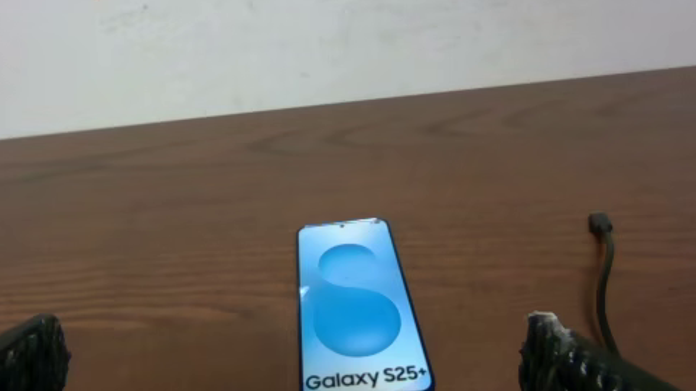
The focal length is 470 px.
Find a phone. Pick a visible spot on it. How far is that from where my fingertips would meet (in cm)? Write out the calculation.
Where the fingertips would meet: pixel (298, 346), depth ≈ 9.5 cm
Phone: pixel (364, 362), depth ≈ 27.0 cm
Forward = object depth − fingertip depth = 27.0 − 9.5 = 17.5 cm
Right of the fingertips ≈ 3.7 cm
Down from the fingertips ≈ 7.1 cm
Distance = √(forward² + right² + down²) = √(17.5² + 3.7² + 7.1²) = 19.2 cm
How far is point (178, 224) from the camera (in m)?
0.420
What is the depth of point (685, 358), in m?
0.262
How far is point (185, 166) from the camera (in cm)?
50.8
